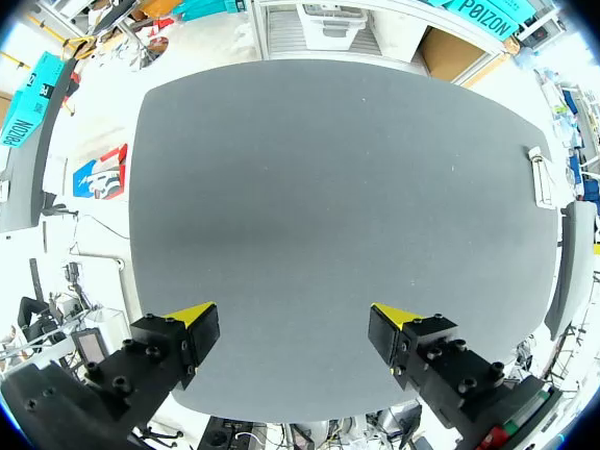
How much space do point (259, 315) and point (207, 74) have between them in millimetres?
436

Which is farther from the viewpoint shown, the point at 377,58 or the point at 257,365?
the point at 377,58

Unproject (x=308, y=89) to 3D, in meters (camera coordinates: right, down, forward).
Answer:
(0.016, -0.227, 0.319)

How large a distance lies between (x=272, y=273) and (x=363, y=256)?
0.14m

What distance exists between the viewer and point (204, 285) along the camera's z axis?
316mm

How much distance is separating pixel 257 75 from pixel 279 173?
19.1 centimetres

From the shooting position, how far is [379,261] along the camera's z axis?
32.2cm

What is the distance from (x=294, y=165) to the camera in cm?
31.8

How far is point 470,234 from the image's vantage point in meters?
0.33

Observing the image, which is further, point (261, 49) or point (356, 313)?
point (261, 49)

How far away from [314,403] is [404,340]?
1.281ft

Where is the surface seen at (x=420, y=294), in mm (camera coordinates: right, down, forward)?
(207, 116, 324)

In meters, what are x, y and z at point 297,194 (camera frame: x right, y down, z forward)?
(-0.004, -0.045, 0.318)

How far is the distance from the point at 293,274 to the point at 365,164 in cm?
20.0

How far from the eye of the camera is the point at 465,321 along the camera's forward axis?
1.075 ft

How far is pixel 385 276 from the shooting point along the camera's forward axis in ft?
1.06

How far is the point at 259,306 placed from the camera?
0.32m

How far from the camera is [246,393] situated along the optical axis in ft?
1.05

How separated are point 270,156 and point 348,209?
0.14 m

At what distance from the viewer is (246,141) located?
0.32 m
